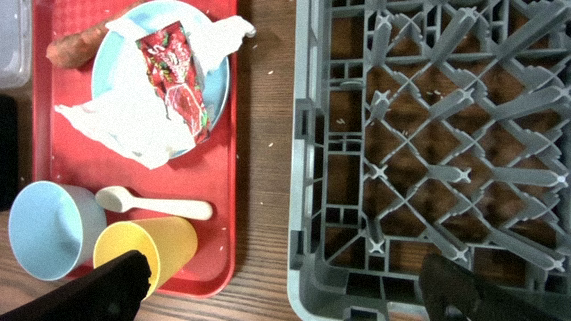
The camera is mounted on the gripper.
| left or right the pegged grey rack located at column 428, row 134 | Right |
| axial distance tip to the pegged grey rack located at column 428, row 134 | 19.2 centimeters |
